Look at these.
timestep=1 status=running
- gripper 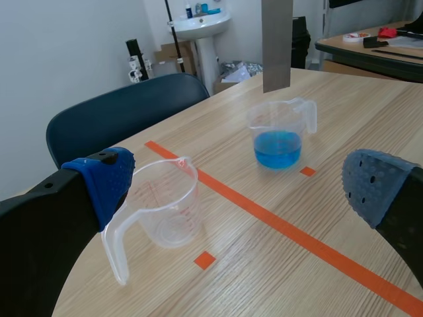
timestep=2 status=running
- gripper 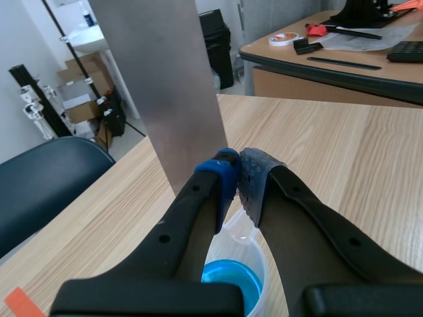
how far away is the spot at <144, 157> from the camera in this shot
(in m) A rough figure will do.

0.51 m.

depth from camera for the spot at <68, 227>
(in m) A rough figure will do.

0.41 m.

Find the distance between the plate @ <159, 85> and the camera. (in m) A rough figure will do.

0.14 m.

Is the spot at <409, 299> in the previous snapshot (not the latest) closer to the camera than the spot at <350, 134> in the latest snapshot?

Yes.

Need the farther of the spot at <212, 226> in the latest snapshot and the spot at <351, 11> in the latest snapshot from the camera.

The spot at <351, 11> in the latest snapshot.

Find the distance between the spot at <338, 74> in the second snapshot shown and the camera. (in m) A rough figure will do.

0.55 m.

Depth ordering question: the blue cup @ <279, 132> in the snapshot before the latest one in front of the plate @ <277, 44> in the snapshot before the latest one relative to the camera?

No.

